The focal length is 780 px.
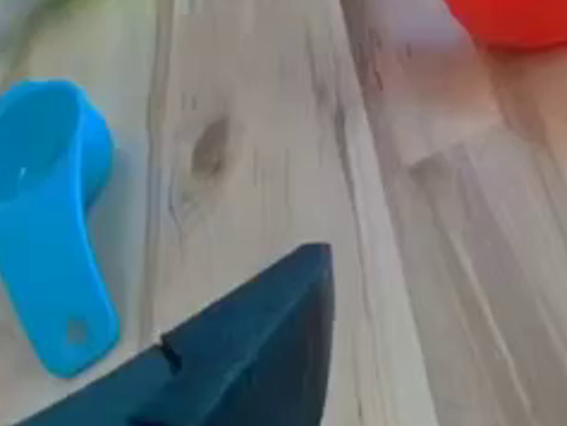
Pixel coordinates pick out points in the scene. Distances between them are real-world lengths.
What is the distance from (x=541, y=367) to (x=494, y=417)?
0.054 ft

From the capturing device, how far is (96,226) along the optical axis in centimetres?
32.6

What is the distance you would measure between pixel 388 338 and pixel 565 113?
0.086 meters

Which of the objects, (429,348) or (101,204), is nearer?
(429,348)

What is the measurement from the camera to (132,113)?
0.365 m

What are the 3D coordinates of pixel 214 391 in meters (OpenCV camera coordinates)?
(-0.005, 0.015, 0.068)

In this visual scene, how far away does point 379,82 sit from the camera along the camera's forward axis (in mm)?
281

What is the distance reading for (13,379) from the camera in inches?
11.65

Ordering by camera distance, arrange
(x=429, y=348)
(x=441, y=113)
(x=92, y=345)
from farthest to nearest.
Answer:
(x=92, y=345) > (x=441, y=113) > (x=429, y=348)

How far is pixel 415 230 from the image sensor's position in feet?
0.759

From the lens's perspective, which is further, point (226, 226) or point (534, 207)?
point (226, 226)

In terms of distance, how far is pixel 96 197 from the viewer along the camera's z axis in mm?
336

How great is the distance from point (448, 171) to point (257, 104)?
0.342 ft

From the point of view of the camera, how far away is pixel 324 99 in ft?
0.963

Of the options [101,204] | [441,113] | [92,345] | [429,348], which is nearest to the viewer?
[429,348]

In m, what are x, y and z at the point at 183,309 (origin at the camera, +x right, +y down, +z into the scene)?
(-0.031, 0.031, 0.269)

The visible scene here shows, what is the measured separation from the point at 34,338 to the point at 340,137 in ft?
0.405

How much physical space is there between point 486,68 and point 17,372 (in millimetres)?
195

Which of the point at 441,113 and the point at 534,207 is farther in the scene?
the point at 441,113

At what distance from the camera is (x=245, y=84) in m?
0.329

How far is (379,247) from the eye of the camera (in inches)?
9.28

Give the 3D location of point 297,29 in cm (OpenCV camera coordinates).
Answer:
(0.7, -7.9, 33.3)

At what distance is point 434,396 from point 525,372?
2.4 cm
